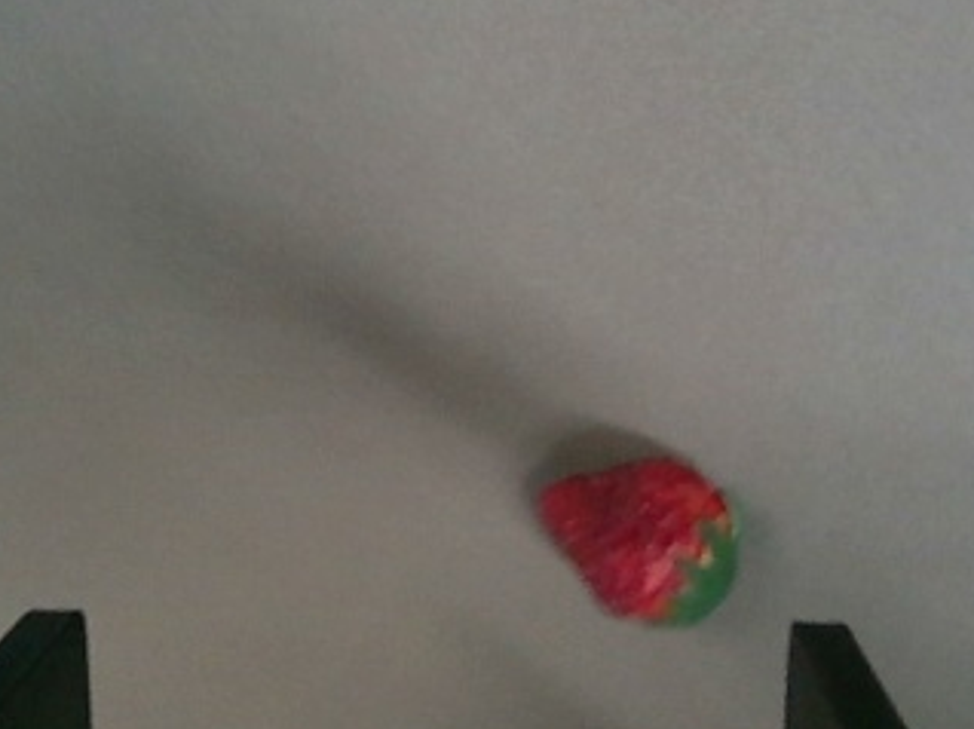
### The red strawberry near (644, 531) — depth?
Its depth is about 22.6 cm.

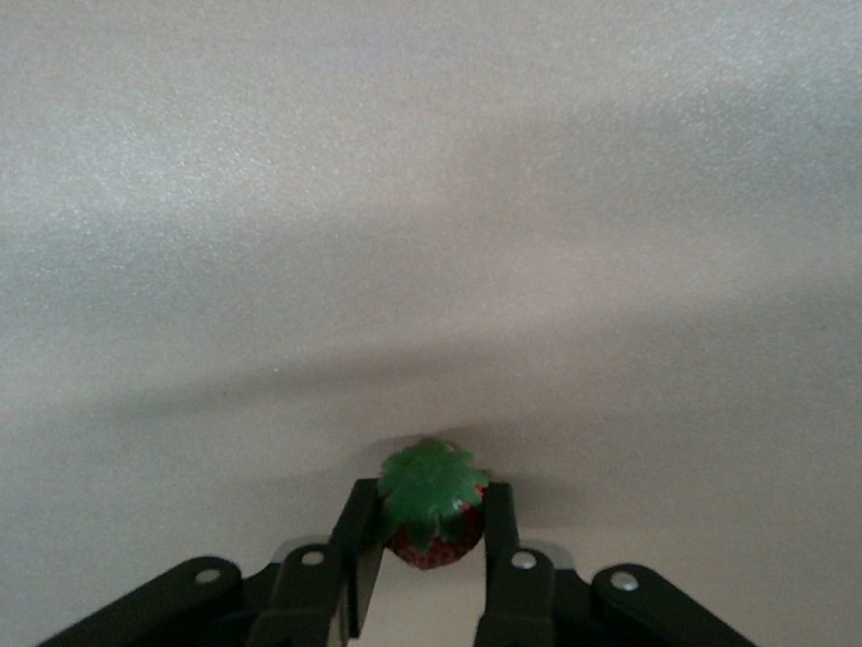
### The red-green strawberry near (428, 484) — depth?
Its depth is about 14.3 cm.

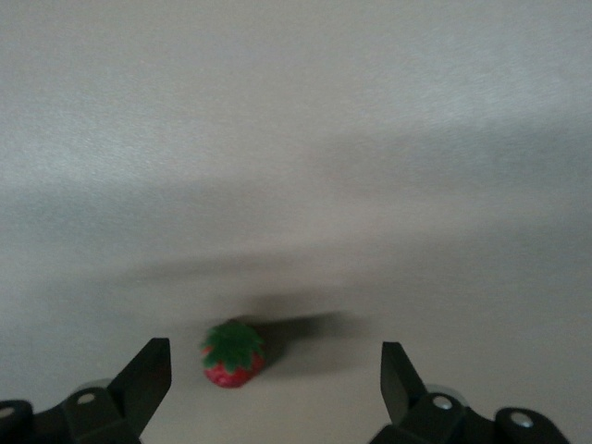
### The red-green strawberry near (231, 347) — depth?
Its depth is about 17.5 cm.

